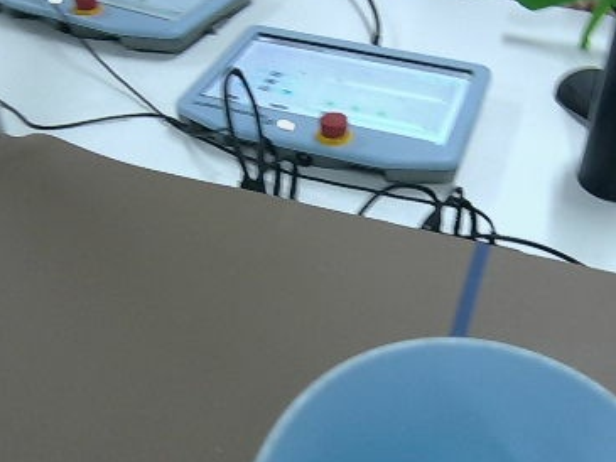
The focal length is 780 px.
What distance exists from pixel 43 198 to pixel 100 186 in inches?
1.53

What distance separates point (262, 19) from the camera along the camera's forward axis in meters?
1.03

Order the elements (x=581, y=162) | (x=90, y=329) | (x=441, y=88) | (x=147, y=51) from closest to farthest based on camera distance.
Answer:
(x=90, y=329), (x=581, y=162), (x=441, y=88), (x=147, y=51)

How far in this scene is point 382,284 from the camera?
0.49 meters

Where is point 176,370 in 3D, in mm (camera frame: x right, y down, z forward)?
(-73, 77, 439)

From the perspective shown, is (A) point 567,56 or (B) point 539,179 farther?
(A) point 567,56

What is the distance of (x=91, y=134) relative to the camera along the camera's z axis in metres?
0.81

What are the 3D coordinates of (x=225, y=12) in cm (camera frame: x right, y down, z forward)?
(-10.6, -28.4, 103.2)

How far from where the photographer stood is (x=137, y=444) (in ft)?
1.31

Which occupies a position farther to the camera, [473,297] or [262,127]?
[262,127]

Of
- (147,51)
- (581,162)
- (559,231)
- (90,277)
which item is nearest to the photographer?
(90,277)

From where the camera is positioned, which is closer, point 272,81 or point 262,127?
point 262,127

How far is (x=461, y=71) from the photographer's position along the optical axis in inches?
34.25

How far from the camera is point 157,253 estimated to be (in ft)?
1.69

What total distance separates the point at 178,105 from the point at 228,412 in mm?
465

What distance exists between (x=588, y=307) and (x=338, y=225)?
17.6 centimetres

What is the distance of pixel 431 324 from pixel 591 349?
0.10m

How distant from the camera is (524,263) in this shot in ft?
1.68

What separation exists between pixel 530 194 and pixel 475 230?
0.489ft

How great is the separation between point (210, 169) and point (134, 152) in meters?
0.08

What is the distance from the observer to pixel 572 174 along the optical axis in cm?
76.0

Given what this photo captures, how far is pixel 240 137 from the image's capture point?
2.499ft

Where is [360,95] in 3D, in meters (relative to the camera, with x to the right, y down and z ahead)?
(0.056, -0.144, 0.824)
